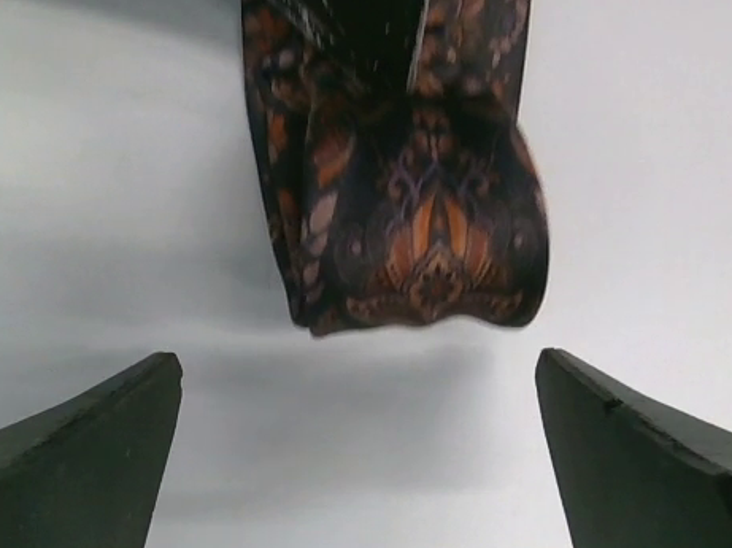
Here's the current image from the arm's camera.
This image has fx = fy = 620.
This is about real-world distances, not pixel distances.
What's the straight distance from pixel (540, 367) over to pixel (77, 170)?
Answer: 12.5 cm
What's the straight distance from pixel (681, 186) over to pixel (518, 334)?
Answer: 6.3 cm
What's the straight distance from pixel (554, 78) over to pixel (46, 461)?
Answer: 14.8 cm
How far off is pixel (518, 334) from whoever took this picture?
Answer: 18.1 cm
